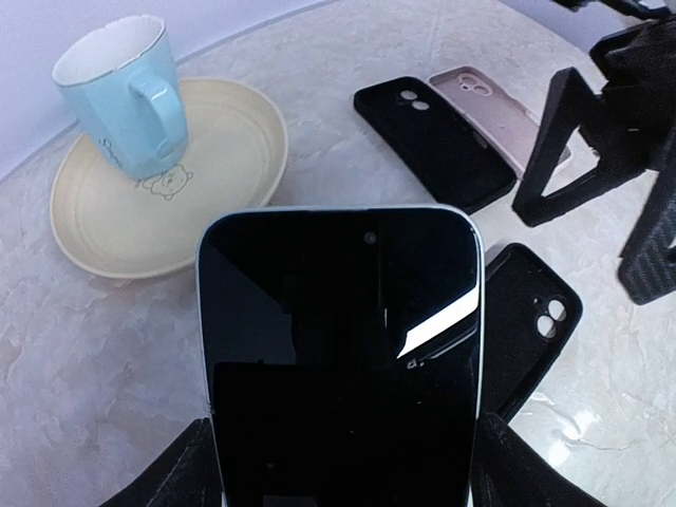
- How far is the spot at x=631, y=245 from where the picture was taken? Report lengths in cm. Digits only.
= 8
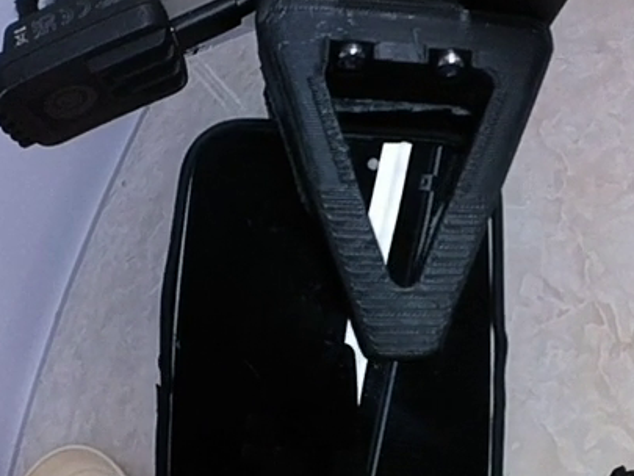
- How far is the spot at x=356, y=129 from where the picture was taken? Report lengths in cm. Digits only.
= 12
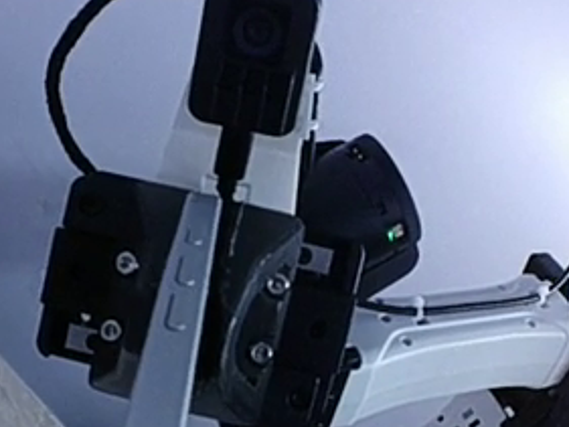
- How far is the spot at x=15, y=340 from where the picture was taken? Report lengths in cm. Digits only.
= 65
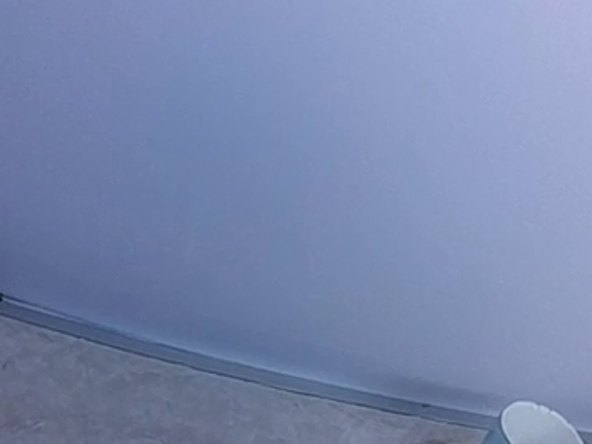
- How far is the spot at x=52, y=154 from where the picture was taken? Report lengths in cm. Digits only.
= 50
